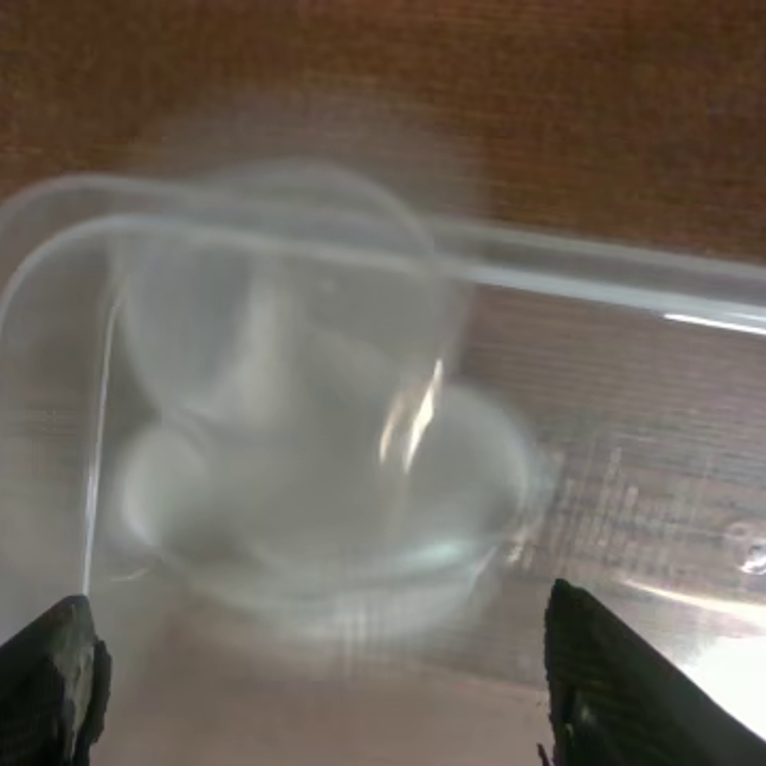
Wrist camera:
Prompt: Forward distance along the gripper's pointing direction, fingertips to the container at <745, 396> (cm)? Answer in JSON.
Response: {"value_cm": 8.3}

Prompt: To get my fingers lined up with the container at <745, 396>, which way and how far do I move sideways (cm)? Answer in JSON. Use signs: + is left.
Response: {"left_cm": -11.3}

